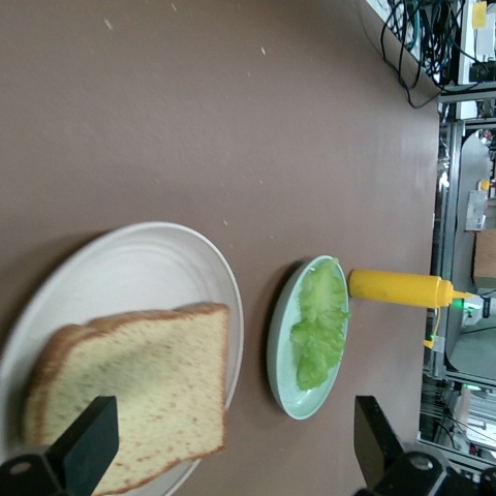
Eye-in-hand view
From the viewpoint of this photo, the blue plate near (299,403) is 49.9 cm away.
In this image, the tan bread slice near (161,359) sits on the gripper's left.
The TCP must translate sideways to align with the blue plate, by 5.5 cm to the right.
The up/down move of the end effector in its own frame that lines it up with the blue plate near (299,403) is 15.5 cm down.
